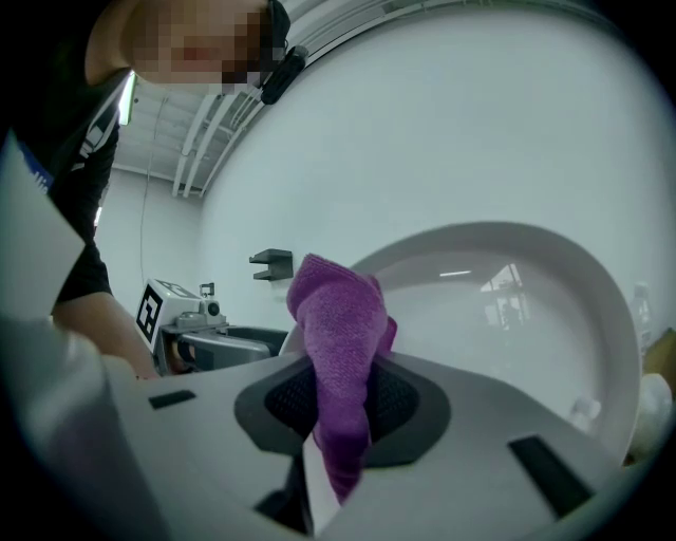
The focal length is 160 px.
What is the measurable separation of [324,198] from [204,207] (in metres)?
2.30

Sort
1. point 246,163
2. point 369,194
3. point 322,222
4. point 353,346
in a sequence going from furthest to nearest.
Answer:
1. point 246,163
2. point 322,222
3. point 369,194
4. point 353,346

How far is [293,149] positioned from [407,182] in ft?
1.97

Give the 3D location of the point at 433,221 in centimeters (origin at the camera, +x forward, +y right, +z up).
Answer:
(33.3, 21.6, 11.2)

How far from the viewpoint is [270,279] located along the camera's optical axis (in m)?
0.64

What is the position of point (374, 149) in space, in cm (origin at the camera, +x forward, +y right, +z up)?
(41.9, 10.4, 37.0)

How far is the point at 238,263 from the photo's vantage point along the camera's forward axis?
0.86 meters

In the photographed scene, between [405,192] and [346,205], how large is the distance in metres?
0.17

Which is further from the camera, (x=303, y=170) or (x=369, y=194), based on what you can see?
(x=303, y=170)

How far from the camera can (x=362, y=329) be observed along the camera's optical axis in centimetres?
8.6

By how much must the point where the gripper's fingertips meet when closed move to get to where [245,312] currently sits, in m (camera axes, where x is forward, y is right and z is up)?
(0.684, -0.518, -0.184)

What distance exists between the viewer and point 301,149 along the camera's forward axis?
606mm

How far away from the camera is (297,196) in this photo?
0.59 metres

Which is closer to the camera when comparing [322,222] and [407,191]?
[407,191]

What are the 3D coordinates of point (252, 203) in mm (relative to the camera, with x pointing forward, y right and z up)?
(807, -501, 378)

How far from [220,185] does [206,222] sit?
485mm

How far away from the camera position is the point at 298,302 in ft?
0.34

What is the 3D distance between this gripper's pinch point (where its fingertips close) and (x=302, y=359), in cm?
2.7

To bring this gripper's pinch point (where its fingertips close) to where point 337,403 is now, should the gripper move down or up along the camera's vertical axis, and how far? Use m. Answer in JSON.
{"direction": "down", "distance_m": 0.022}

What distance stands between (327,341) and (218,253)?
4.780ft

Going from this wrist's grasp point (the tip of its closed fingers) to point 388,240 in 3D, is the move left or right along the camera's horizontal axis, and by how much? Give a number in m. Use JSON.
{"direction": "right", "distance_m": 0.128}

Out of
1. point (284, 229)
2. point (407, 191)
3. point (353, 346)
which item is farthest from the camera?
point (284, 229)

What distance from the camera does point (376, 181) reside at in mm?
414

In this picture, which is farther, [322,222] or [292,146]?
[292,146]

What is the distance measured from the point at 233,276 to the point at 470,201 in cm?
116.0

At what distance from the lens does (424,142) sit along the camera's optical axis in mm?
339

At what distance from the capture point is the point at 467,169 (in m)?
0.28
